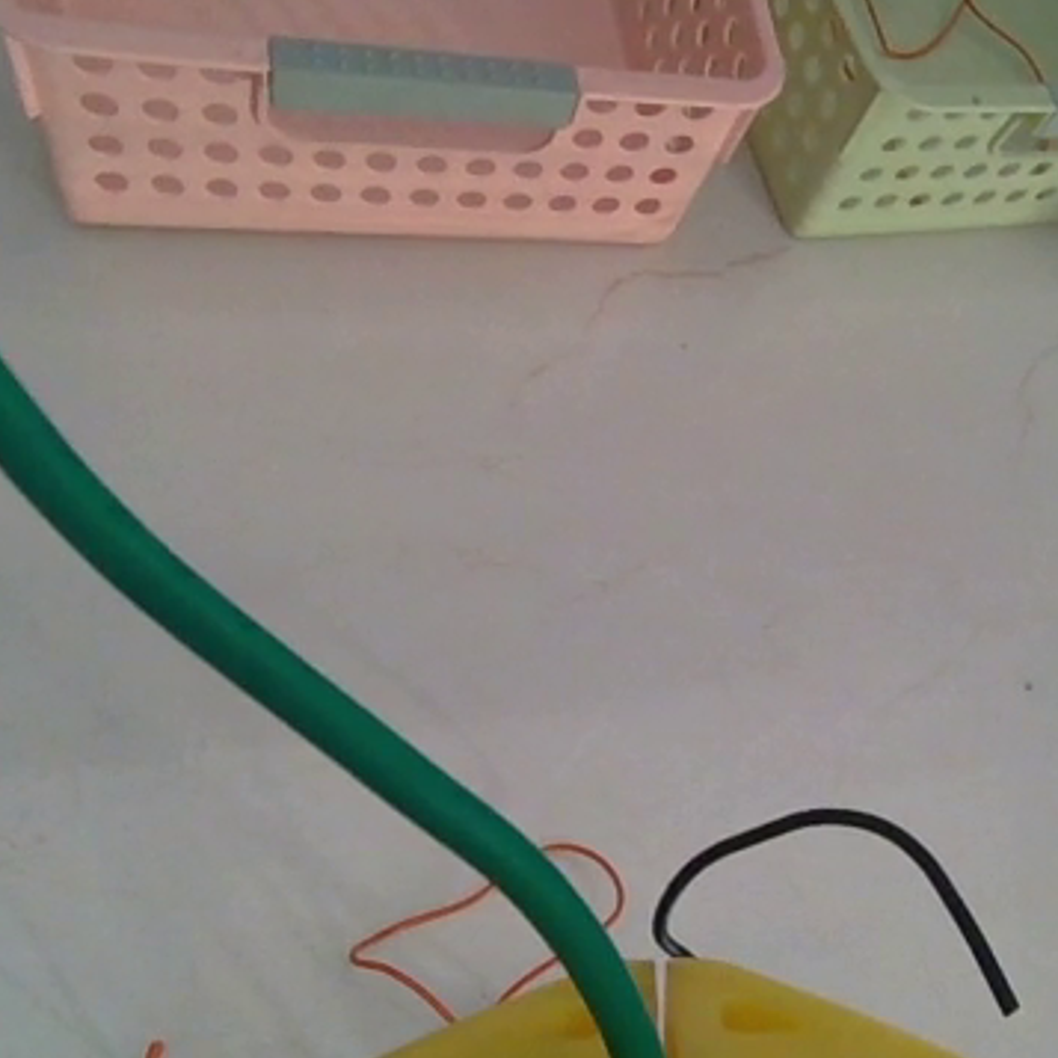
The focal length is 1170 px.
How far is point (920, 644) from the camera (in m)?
0.372
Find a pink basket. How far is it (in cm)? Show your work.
Position in the image: (395, 87)
Edge pixels: (13, 60), (777, 60)
Span in pixels = 777 - 13 = 764 px
True span: about 20.1 cm
Depth = focal length * true span / span in pixels = 1170 * 20.1 / 764 = 30.8 cm
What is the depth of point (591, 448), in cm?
36.5
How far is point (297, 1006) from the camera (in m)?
0.281
